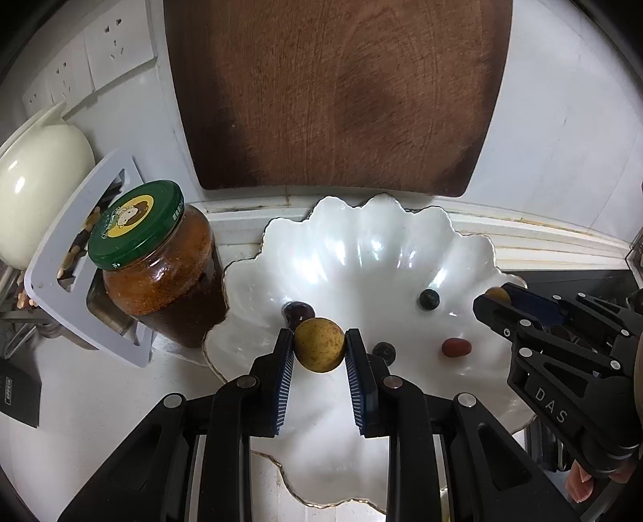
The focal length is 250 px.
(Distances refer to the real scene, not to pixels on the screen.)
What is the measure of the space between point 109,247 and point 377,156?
0.214 m

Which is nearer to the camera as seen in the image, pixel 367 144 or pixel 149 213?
pixel 149 213

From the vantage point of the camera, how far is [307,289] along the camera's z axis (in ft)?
0.787

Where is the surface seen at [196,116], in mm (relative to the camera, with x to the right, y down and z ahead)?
(-100, -128, 155)

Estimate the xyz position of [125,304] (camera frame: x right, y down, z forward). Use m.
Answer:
(-0.137, 0.022, 0.135)

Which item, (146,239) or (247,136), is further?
(247,136)

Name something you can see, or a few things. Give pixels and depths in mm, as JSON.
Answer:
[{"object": "longan", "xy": [319, 349], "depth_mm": 106}, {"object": "scalloped white plate", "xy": [361, 241], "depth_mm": 262}]

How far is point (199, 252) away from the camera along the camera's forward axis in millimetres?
160

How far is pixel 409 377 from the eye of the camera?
0.198 meters

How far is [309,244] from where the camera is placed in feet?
0.791

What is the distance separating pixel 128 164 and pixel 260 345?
0.762ft

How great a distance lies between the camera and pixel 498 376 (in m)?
0.168

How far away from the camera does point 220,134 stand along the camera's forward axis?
0.171 metres

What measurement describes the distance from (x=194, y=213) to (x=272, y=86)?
11.4cm

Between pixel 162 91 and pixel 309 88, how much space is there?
0.142m

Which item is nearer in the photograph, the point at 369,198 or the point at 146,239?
the point at 146,239

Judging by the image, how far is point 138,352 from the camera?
18.8cm

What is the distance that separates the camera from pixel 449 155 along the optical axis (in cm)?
18.0
